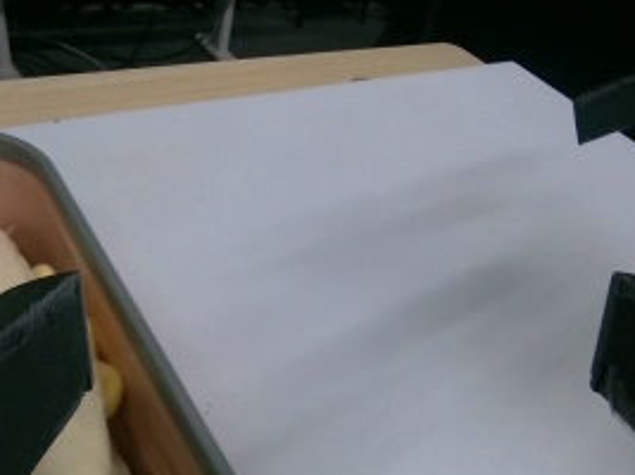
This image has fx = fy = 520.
Checking: how far is point (517, 219) from my camera right now, in mm? Answer in JSON.
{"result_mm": 444}
camera to point (262, 412) distance pls
(Unit: mm) Answer in JSON.
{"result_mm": 257}
How far apart, point to point, are point (262, 412) and point (338, 340), in mm? Answer in JSON.
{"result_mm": 66}
Tell me which of point (165, 174) and point (277, 466) is more distant from the lens. Answer in JSON.
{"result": "point (165, 174)"}
How far into the scene is point (131, 217), counting from the camera, in mm? Answer in JSON.
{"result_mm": 327}
At what distance from the camera does point (338, 340) appear, in mm? Answer in JSON.
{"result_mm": 302}
In this photo, does point (139, 217) lie less than 700 mm from the point the shot was taken from? Answer in JSON.
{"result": true}
